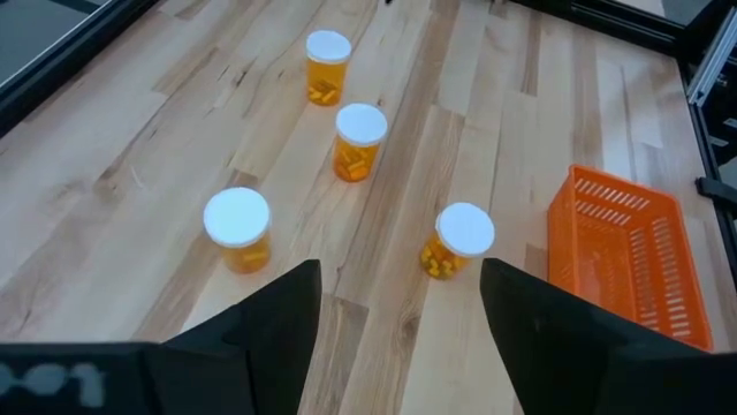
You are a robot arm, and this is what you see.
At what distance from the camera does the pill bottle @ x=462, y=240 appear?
~283 mm.
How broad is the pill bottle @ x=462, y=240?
~38 mm.
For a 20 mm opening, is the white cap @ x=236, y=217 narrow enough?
No.
